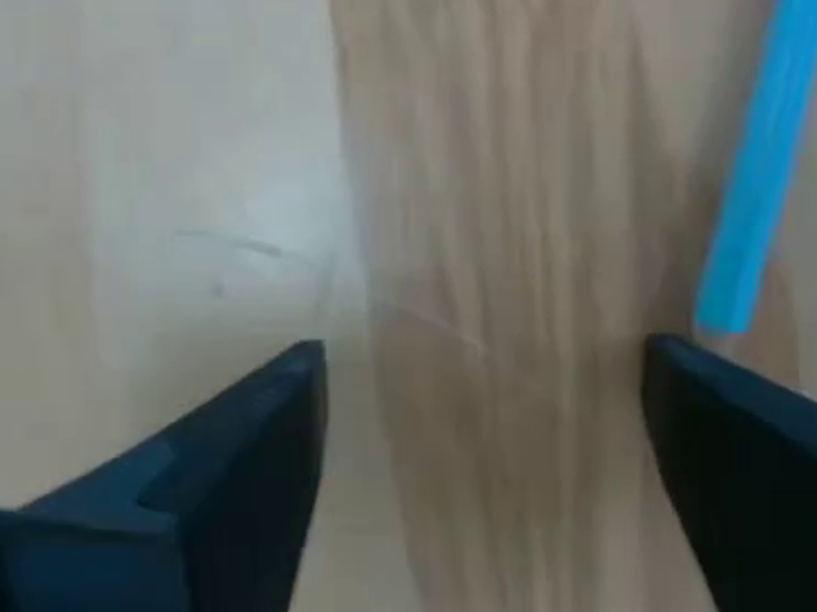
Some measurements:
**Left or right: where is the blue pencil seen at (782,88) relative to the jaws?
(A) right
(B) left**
(A) right

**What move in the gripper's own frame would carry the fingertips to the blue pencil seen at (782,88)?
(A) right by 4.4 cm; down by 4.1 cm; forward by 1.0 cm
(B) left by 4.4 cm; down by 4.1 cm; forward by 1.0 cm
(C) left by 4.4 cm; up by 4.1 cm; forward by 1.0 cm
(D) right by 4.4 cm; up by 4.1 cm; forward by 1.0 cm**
(D) right by 4.4 cm; up by 4.1 cm; forward by 1.0 cm

